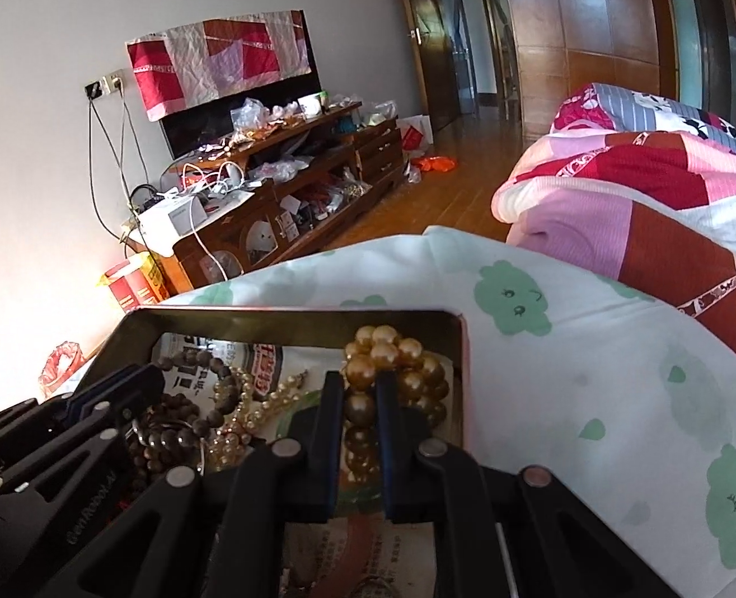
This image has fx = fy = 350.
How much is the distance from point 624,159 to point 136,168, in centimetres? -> Around 153.2 centimetres.
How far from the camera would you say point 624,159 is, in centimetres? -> It's 45.4 centimetres away.
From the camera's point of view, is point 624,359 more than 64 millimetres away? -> Yep.
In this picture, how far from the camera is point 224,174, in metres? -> Somewhere near 1.057 metres.
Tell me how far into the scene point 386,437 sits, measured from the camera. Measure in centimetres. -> About 8.2 centimetres.
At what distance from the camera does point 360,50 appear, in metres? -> Its depth is about 1.865 metres.
